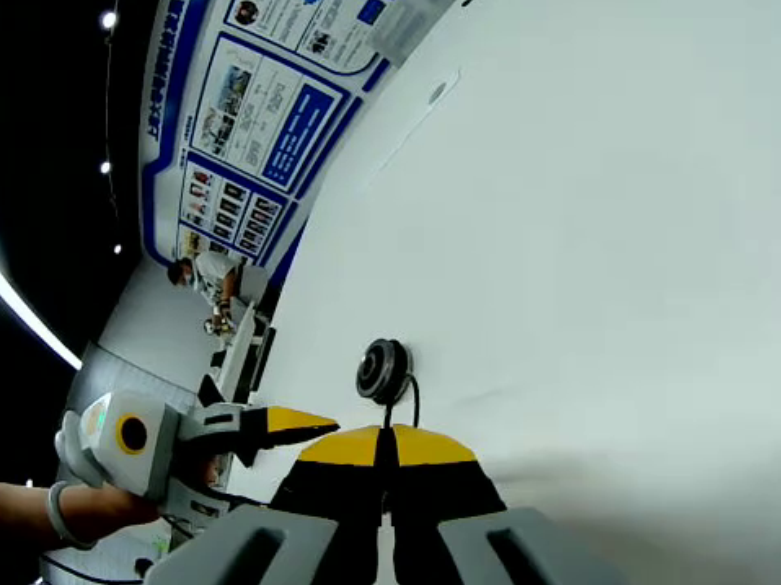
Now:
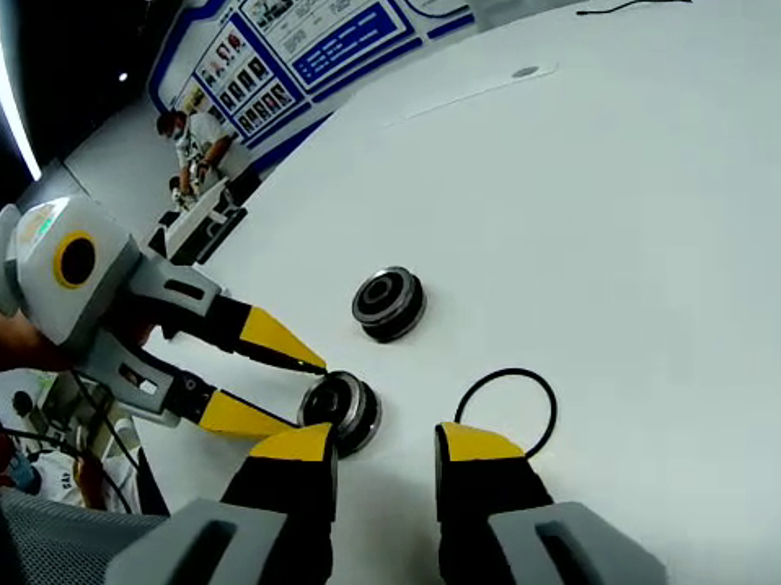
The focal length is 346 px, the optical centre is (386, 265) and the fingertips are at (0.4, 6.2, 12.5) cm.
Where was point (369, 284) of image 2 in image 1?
[363, 364]
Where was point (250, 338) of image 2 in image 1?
[275, 428]
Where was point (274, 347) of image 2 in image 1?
[293, 426]
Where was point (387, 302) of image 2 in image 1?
[376, 373]
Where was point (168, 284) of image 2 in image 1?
[206, 422]
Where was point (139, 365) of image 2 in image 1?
[205, 500]
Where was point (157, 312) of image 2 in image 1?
[208, 445]
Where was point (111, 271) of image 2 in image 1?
[162, 432]
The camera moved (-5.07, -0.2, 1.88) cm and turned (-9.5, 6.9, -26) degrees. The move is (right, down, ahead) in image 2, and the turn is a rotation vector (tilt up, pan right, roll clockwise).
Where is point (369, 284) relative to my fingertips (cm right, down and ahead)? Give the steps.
Same point in image 1: (363, 364)
Lens distortion: small
Without the rotation = (363, 364) rotated by (9.5, -6.9, 26) degrees = (295, 279)
Disparity in x = 295 - 369 = -74 px
Pixels from centre = 295 - 386 = -91 px
Depth = (focal length × move right - pixels from centre × move ahead) / disparity = (346 × (-5.07) - (-91) × 1.88) / (-74) = (-1754.22 - (-171.08)) / (-74) = -1583.14 / (-74) = 21.4 cm
Right of the camera = (x - centre x) × depth / focal length = (369 - 386) × 21.4 / 346 = -1.1 cm
Down from the camera = (y - centre y) × depth / focal length = (284 - 265) × 21.4 / 346 = 1.2 cm
From the fingertips = (right, down, depth) - fingertips = (-1.1, 1.2, 21.4) - (0.4, 6.2, 12.5) = (-1.5, -5.0, 8.9) cm
Between the fingers? no
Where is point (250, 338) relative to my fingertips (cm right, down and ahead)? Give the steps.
Same point in image 1: (275, 428)
Lens distortion: too large to triangulate
Depth ≈ 15.8 cm
Right of the camera ≈ -6.7 cm
Down from the camera ≈ 3.6 cm
From the fingertips = (right, down, depth) - fingertips = (-6.7, 3.6, 15.8) - (0.4, 6.2, 12.5) = (-7.1, -2.6, 3.3) cm
Between the fingers? no
